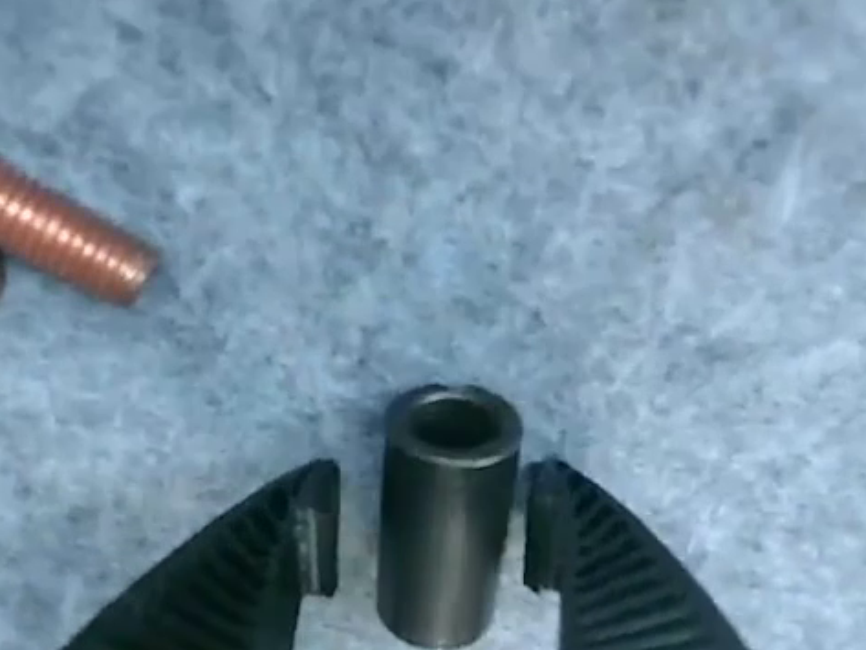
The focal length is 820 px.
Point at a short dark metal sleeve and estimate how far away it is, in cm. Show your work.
Position in the image: (449, 513)
Opposite edges: (439, 647), (456, 387)
Size in pixels = √((456 − 439)² + (647 − 387)²) = 261 px
Real size ≈ 3.7 cm
Distance from the camera = focal length × real size / size in pixels = 820 × 3.7 / 261 = 11.6 cm
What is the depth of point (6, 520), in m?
0.137
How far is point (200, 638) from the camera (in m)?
0.089
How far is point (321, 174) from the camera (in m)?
0.103
